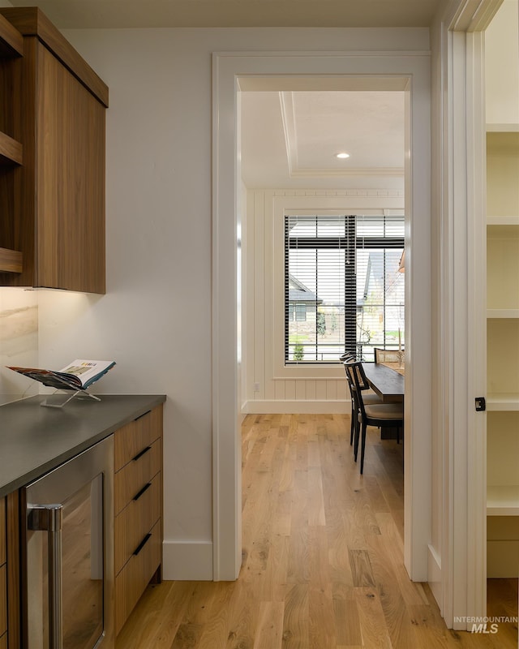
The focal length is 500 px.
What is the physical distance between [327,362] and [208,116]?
4458 mm

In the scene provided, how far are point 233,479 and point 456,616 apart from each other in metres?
1.08

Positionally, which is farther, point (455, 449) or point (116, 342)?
point (116, 342)

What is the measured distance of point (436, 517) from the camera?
225 cm

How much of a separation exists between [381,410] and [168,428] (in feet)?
7.02

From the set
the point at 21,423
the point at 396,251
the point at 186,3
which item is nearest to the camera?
the point at 21,423

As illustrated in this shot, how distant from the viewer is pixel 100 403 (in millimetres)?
2211

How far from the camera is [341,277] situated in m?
6.49

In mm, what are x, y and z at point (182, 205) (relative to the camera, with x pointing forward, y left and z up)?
(2426, 373, 573)

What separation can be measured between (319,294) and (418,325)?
4.17 m

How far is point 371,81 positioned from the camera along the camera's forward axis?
2.45 m

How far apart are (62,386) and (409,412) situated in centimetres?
157

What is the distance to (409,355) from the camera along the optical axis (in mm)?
2391

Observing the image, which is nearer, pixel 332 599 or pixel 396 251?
pixel 332 599

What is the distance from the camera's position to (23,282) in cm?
183

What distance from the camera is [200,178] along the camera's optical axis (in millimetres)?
2420

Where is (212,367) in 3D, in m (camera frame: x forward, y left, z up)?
(2.41, 0.22, -0.20)

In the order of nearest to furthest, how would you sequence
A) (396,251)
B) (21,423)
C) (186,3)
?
(21,423) → (186,3) → (396,251)

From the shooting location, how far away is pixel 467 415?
2.04 meters

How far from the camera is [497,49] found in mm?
2338

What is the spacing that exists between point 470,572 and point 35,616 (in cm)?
163

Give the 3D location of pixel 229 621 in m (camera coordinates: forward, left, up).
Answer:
(2.06, 0.12, -1.22)

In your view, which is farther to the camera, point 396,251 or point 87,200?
point 396,251
